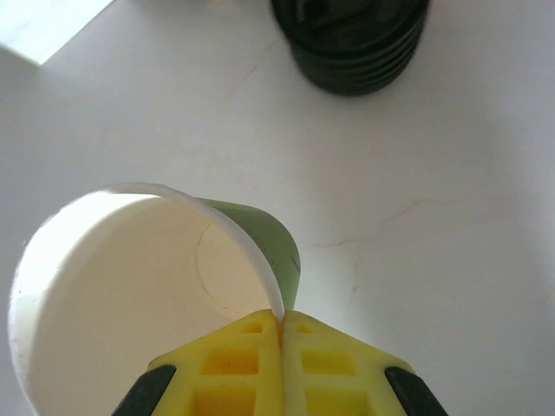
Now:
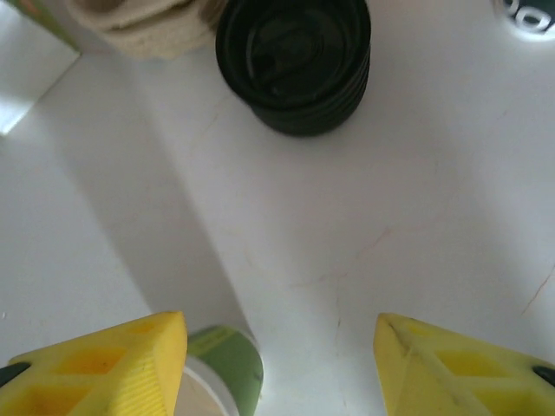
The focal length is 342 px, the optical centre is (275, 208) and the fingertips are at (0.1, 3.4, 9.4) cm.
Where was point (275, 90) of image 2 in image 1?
[323, 38]
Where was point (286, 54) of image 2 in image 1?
[340, 1]
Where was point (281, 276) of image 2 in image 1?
[302, 235]
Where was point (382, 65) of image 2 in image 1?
[438, 30]
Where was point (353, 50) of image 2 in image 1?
[410, 7]
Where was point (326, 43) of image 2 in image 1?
out of view
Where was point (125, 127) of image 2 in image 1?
[161, 70]
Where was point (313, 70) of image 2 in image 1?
[365, 23]
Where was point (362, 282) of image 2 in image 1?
[383, 251]
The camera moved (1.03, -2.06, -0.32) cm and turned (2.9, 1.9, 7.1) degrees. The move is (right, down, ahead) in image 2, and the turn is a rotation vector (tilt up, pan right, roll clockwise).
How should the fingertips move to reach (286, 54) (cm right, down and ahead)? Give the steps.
In image 1: (340, 1)
Lens distortion: small
Without the rotation = (340, 1) rotated by (-2.9, -1.9, -7.1) degrees = (303, 19)
Shift in y = 19 − 54 = -35 px
Pixels from centre = 19 − 208 = -189 px
Depth = (focal length × move down − pixels from centre × move ahead) / shift = (342 × (-2.06) − (-189) × (-0.32)) / (-35) = (-704.52 − 60.48) / (-35) = -765 / (-35) = 21.9 cm
Right of the camera = (x − centre x) × depth / focal length = (286 − 275) × 21.9 / 342 = 0.7 cm
Down from the camera = (y − centre y) × depth / focal length = (54 − 208) × 21.9 / 342 = -9.9 cm
From the fingertips = (right, down, depth) − fingertips = (0.7, -9.9, 21.9) − (0.1, 3.4, 9.4) = (0.6, -13.3, 12.5) cm
Would the fingertips close on that exact spot? no
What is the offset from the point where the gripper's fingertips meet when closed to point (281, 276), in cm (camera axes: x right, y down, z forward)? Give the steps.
In image 1: (302, 235)
Lens distortion: small
Without the rotation = (302, 235) rotated by (-2.9, -1.9, -7.1) degrees = (295, 250)
Shift in y = 250 − 276 = -26 px
Pixels from centre = 250 − 208 = 42 px
Depth = (focal length × move down − pixels from centre × move ahead) / shift = (342 × (-2.06) − 42 × (-0.32)) / (-26) = (-704.52 − (-13.44)) / (-26) = -691.08 / (-26) = 26.6 cm
Right of the camera = (x − centre x) × depth / focal length = (281 − 275) × 26.6 / 342 = 0.5 cm
Down from the camera = (y − centre y) × depth / focal length = (276 − 208) × 26.6 / 342 = 5.3 cm
From the fingertips = (right, down, depth) − fingertips = (0.5, 5.3, 26.6) − (0.1, 3.4, 9.4) = (0.4, 1.9, 17.2) cm
Would the fingertips close on that exact spot? no
